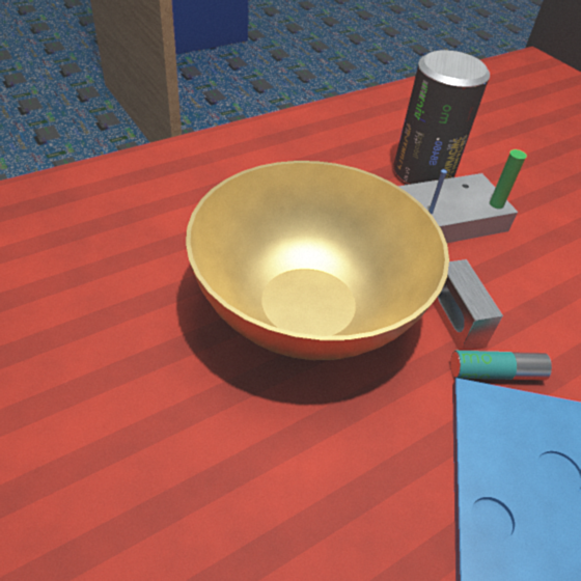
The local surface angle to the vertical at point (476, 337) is 0 deg.
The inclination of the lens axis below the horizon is 47 deg.
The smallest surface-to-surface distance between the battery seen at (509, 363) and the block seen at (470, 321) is 0.009 m.
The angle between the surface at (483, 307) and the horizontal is 0 deg.
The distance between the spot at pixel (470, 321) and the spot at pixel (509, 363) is 0.042 m.
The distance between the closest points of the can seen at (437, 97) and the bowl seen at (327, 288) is 0.107 m.
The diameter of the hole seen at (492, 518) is 0.027 m.
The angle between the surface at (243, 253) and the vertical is 43 deg.
